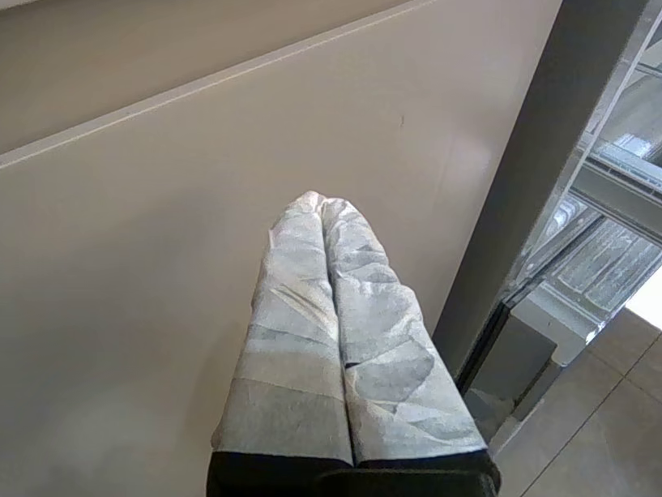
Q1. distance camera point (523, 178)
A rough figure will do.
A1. 45 centimetres

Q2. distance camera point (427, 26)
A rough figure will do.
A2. 26 centimetres

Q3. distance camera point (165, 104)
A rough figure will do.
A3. 18 centimetres

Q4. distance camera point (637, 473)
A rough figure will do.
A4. 115 centimetres

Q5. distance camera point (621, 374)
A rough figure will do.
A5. 127 centimetres

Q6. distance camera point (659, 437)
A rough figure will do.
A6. 120 centimetres

